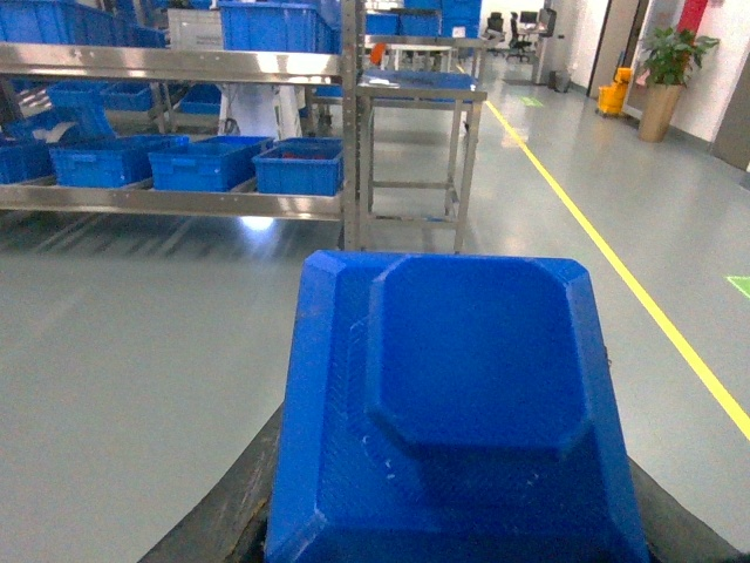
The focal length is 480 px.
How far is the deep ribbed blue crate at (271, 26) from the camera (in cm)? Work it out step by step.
True size ≈ 33.8 cm
Edge pixels: (223, 25), (318, 28)
Size in the image = sqrt((318 - 223)^2 + (28 - 25)^2) = 95 px
Distance from the camera = focal length * true size / size in the image = 480 * 33.8 / 95 = 170.8 cm
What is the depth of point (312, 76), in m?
1.757
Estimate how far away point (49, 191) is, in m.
2.013
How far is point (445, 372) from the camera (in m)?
0.062
